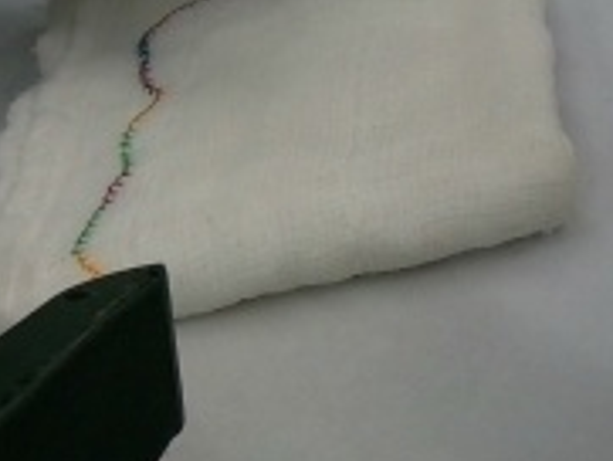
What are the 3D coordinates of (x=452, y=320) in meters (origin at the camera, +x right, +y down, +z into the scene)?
(0.031, 0.019, 0.153)

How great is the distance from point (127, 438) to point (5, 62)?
207 mm

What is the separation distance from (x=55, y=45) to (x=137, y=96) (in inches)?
1.77

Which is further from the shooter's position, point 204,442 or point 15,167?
point 15,167

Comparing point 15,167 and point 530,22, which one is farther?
point 15,167

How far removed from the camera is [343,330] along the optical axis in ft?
0.529

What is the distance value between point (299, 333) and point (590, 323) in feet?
0.206

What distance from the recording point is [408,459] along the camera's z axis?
0.459 ft

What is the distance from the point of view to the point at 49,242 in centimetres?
18.3

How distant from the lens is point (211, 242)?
16.6cm

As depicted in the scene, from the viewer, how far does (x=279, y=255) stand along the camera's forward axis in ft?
0.529

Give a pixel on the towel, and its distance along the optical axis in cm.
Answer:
(296, 106), 18.1 cm

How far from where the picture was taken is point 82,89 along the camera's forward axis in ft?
0.702

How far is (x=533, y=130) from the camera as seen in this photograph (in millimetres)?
149

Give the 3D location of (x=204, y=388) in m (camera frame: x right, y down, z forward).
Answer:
(-0.021, 0.034, 0.165)

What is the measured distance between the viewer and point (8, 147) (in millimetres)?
208

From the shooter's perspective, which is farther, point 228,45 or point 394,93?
point 228,45

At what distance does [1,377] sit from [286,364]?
9.2 centimetres
